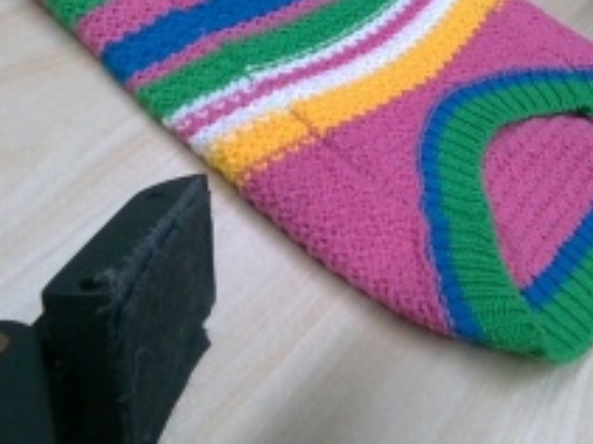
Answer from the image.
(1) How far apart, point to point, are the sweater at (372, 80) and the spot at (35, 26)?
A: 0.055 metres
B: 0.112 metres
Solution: B
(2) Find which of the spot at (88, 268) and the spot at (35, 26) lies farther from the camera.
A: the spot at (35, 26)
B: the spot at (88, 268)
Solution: A
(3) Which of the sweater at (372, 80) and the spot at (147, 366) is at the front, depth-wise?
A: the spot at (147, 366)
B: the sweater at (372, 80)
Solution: A
